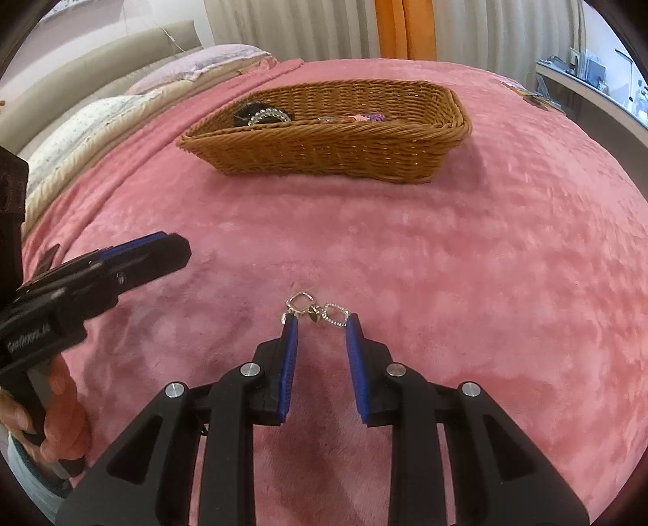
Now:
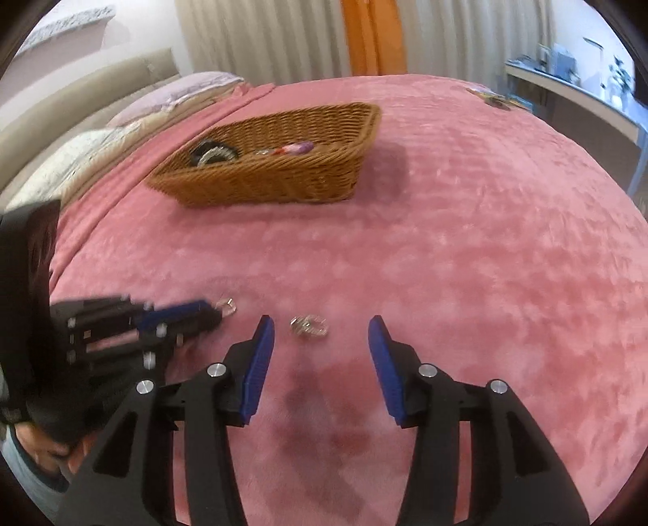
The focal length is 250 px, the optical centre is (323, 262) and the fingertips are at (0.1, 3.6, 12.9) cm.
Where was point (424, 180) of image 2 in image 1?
[499, 173]
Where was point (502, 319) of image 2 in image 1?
[584, 325]
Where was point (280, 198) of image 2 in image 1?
[353, 171]
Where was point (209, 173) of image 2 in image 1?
[267, 133]
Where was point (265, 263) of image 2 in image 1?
[349, 247]
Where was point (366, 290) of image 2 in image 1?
[474, 286]
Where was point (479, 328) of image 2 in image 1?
[571, 332]
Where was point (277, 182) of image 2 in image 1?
[357, 152]
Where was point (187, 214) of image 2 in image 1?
[228, 182]
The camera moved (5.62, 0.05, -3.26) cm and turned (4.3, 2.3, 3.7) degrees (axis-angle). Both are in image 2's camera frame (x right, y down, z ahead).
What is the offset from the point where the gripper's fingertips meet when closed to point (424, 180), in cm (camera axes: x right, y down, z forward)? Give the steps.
Same point in image 1: (499, 173)
Lens distortion: too large to triangulate
Estimated depth: about 23.9 cm
Right of the camera: about 10.7 cm
Down from the camera: about -8.7 cm
From the fingertips = (right, down, depth) - fingertips = (10.7, -8.7, 23.9) - (0.1, 3.6, 12.9) = (10.6, -12.3, 11.0) cm
Between the fingers? no
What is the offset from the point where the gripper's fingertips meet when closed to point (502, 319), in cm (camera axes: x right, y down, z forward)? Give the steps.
Same point in image 1: (584, 325)
Lens distortion: too large to triangulate
Estimated depth: about 12.4 cm
Right of the camera: about 11.3 cm
Down from the camera: about 3.6 cm
From the fingertips = (right, down, depth) - fingertips = (11.3, 3.6, 12.4) - (0.1, 3.6, 12.9) = (11.2, 0.0, -0.5) cm
Between the fingers? no
